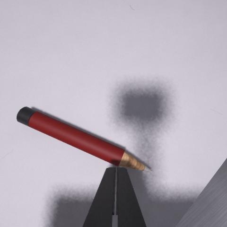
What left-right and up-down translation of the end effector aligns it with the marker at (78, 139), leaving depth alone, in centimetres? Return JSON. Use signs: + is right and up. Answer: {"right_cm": -4, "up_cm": 1}
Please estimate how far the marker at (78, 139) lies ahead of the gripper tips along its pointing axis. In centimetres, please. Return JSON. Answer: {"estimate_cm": 3}
